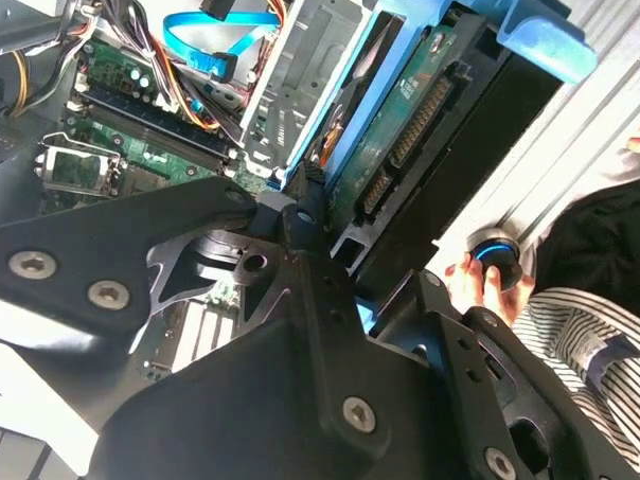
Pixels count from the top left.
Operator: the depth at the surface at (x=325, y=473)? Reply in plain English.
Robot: About 61 mm.
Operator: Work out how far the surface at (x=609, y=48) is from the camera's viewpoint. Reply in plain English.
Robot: Approximately 405 mm.
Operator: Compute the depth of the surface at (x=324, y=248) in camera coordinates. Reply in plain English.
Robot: It's 110 mm away.
